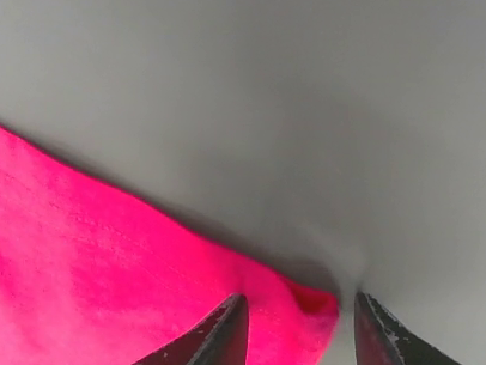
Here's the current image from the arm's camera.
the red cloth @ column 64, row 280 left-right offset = Left by 8.4 cm.
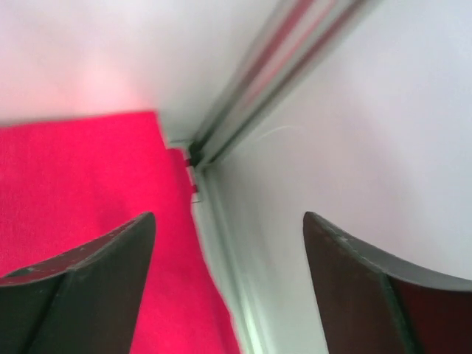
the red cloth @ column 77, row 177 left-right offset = Left by 11.6 cm.
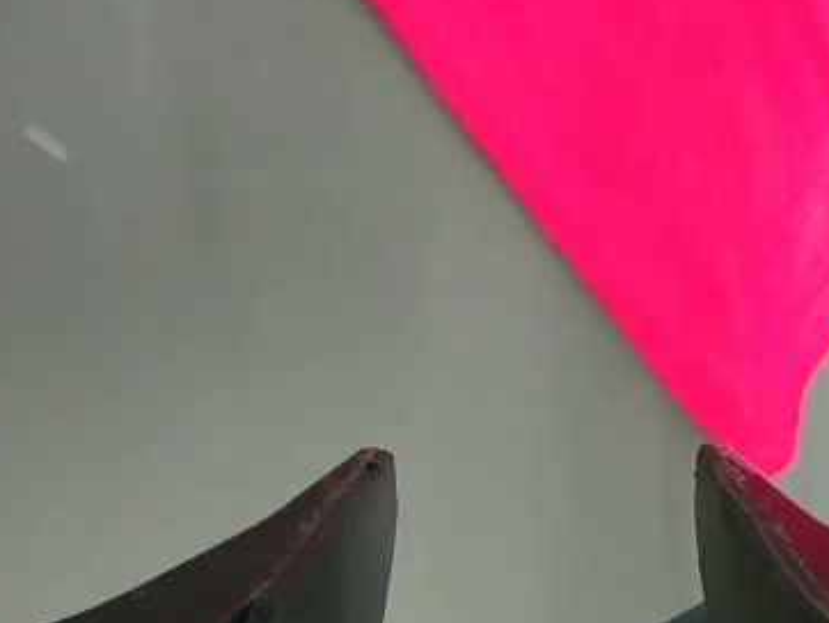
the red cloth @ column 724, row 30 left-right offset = Right by 5.7 cm.
